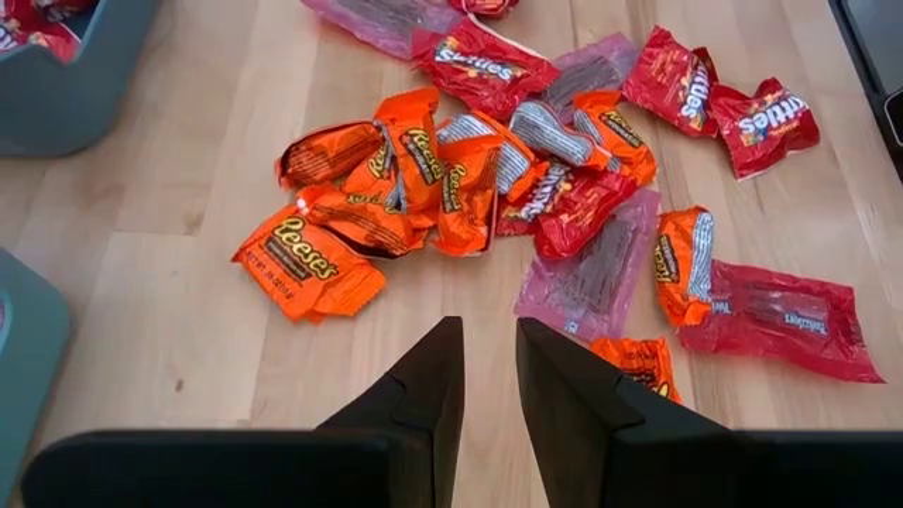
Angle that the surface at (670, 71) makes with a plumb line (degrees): 81
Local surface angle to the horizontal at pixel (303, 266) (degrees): 5
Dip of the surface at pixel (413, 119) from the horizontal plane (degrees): 10
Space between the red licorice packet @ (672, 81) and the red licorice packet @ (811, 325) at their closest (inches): 4
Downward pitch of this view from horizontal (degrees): 67
